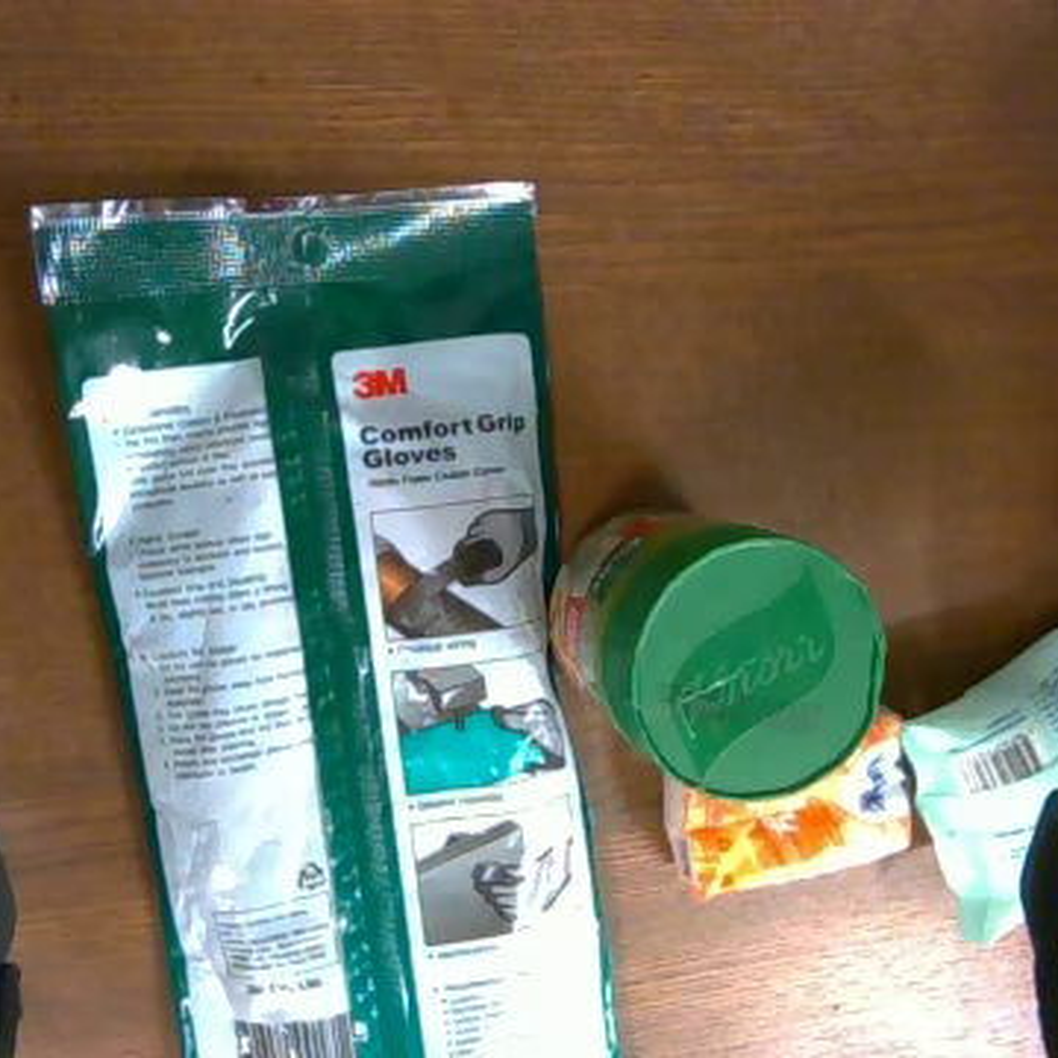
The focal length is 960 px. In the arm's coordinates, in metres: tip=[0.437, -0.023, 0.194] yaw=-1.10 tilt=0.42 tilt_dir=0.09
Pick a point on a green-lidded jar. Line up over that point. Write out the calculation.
Green-lidded jar: pixel (718, 633)
Going straight down, the gripper lands at: (387, 603)
Error right in the image ≈ 0.074 m
Error up in the image ≈ 0.002 m
Image right, in the arm's axes = (cos(yaw), sin(yaw)) = (cos(-1.10), sin(-1.10)) = (0.454, -0.891)
Image up, in the arm's axes = (-sin(yaw), cos(yaw)) = (0.891, 0.454)
Move = error right × image right + error up × image up = 0.074 × (0.454, -0.891) + 0.002 × (0.891, 0.454) = (0.035, -0.065) m
Goal = tip + move = (0.437, -0.023) + (0.035, -0.065) = (0.472, -0.088) m
Distance to move = √(0.035² + (-0.065)²) = 0.074 m
Lined up already (within 0.02 m)? 0.074 ≥ 0.02, so no
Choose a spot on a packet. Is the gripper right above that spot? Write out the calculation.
Packet: pixel (301, 351)
Going straight down, the gripper lands at: (387, 603)
Error right in the image ≈ -0.025 m
Error up in the image ≈ 0.073 m
Image right, in the arm's axes = (cos(yaw), sin(yaw)) = (cos(-1.10), sin(-1.10)) = (0.454, -0.891)
Image up, in the arm's axes = (-sin(yaw), cos(yaw)) = (0.891, 0.454)
Move = error right × image right + error up × image up = -0.025 × (0.454, -0.891) + 0.073 × (0.891, 0.454) = (0.054, 0.055) m
Goal = tip + move = (0.437, -0.023) + (0.054, 0.055) = (0.491, 0.032) m
Distance to move = √(0.054² + 0.055²) = 0.077 m
Lined up (within 0.02 m)? 0.077 ≥ 0.02, so no
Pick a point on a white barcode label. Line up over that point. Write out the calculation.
White barcode label: pixel (1006, 762)
Going straight down, the gripper lands at: (387, 603)
Error right in the image ≈ 0.198 m
Error up in the image ≈ -0.054 m
Image right, in the arm's axes = (cos(yaw), sin(yaw)) = (cos(-1.10), sin(-1.10)) = (0.454, -0.891)
Image up, in the arm's axes = (-sin(yaw), cos(yaw)) = (0.891, 0.454)
Move = error right × image right + error up × image up = 0.198 × (0.454, -0.891) + (-0.054) × (0.891, 0.454) = (0.042, -0.201) m
Goal = tip + move = (0.437, -0.023) + (0.042, -0.201) = (0.479, -0.224) m
Distance to move = √(0.042² + (-0.201)²) = 0.205 m
Lined up already (within 0.02 m)? 0.205 ≥ 0.02, so no
